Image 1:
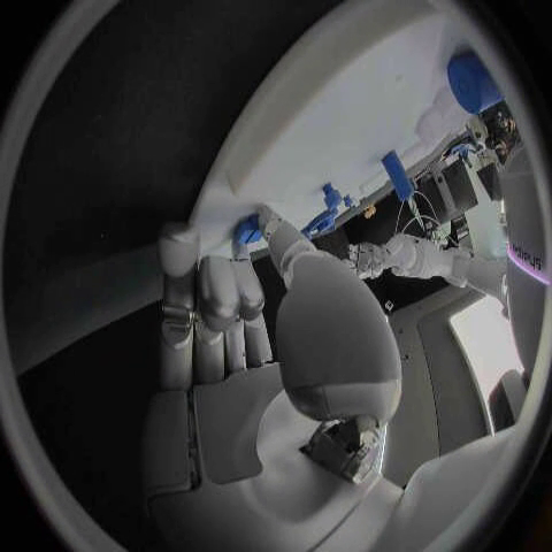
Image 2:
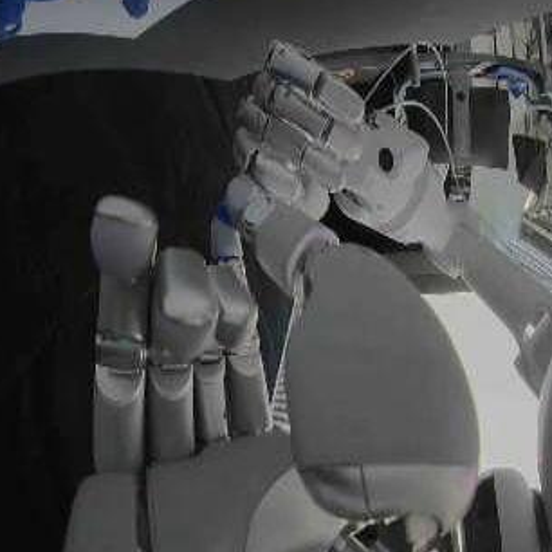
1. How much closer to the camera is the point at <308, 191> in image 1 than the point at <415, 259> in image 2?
271.1 cm
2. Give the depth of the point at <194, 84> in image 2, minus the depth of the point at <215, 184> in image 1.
101.2 cm
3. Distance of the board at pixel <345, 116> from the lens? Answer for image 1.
Approximately 4.5 cm
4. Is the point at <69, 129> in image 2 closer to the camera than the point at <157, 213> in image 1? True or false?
False
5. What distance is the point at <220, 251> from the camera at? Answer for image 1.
Approximately 15.2 cm
